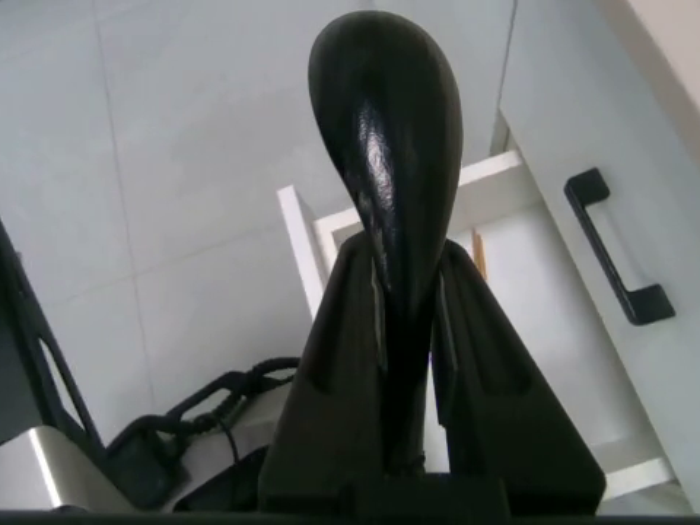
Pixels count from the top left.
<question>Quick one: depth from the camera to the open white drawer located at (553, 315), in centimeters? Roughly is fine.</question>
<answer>About 54 centimeters.</answer>
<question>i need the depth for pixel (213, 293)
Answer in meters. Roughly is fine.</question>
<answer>About 1.09 meters.</answer>
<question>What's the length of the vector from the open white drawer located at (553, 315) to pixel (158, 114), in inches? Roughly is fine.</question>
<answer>About 43 inches.</answer>
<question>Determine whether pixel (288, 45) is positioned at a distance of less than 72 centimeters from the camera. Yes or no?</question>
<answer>No.</answer>
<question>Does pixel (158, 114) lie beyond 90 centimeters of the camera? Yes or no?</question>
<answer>Yes.</answer>
